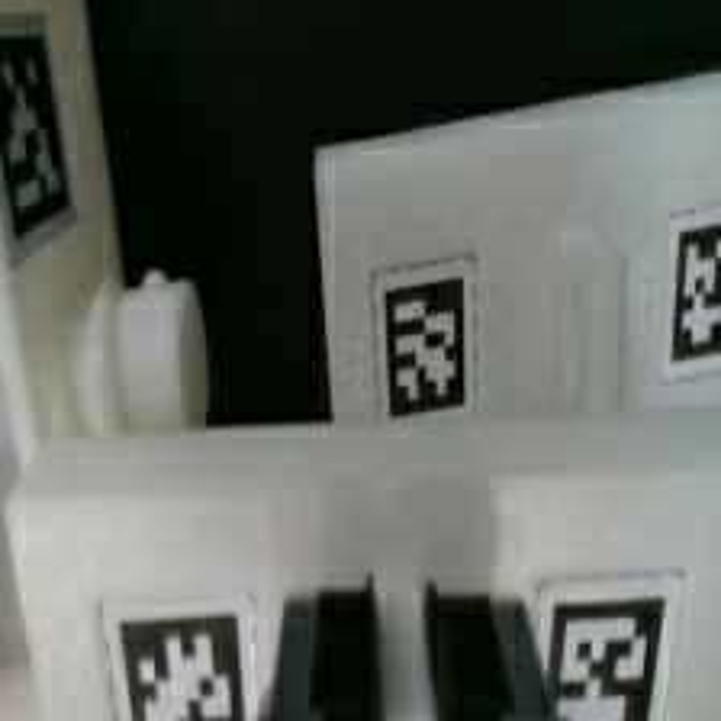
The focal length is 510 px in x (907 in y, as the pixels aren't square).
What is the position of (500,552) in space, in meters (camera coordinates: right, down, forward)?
(0.020, 0.016, 0.075)

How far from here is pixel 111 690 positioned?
0.078 meters

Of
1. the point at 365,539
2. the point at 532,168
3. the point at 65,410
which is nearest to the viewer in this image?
the point at 365,539

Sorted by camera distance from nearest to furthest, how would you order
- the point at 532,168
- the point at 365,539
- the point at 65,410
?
1. the point at 365,539
2. the point at 65,410
3. the point at 532,168

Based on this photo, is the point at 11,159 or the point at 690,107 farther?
the point at 690,107

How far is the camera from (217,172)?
130 millimetres

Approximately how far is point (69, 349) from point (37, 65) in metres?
0.033

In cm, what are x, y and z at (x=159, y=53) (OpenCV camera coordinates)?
(-5.0, -4.1, 12.4)

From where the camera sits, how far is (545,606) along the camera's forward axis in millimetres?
77

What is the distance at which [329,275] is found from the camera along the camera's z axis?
125mm

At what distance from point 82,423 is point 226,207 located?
0.047 m

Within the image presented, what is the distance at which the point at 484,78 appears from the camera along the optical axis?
129 millimetres

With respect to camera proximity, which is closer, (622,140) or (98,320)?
(98,320)

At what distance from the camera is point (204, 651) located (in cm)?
7.7

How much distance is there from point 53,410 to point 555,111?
0.382ft

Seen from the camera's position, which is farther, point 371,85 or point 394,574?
point 371,85

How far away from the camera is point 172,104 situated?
12.7 cm

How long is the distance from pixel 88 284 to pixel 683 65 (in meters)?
0.149

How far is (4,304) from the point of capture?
8.9 cm

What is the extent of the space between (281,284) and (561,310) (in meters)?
0.072

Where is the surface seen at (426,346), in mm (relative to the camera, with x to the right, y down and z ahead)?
(16, -1, 130)

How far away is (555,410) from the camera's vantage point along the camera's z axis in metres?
0.134

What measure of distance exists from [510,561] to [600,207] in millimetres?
73
